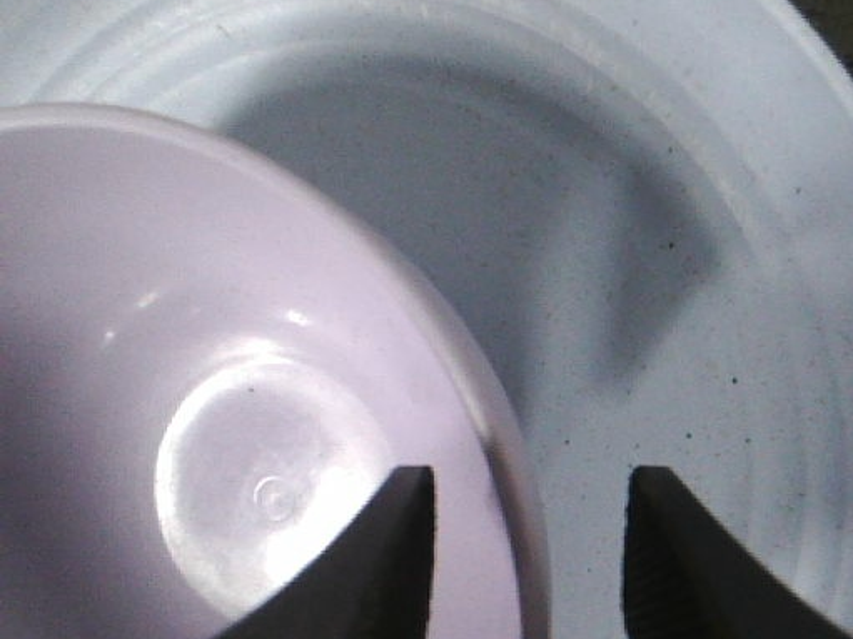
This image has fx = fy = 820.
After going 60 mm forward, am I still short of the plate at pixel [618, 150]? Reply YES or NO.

NO.

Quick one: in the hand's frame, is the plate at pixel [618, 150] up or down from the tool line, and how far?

Shift 0.049 m up.

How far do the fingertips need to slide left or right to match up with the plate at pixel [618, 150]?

About 0.014 m right.

